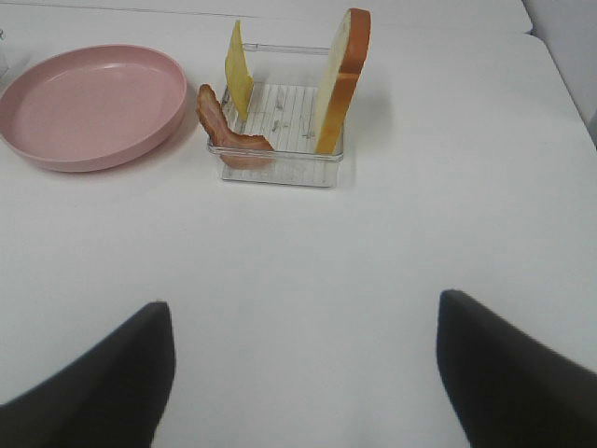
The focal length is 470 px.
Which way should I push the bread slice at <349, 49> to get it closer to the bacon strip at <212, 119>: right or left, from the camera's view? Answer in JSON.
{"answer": "left"}

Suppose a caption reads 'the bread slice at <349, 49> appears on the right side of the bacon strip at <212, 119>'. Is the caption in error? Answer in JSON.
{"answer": "no"}

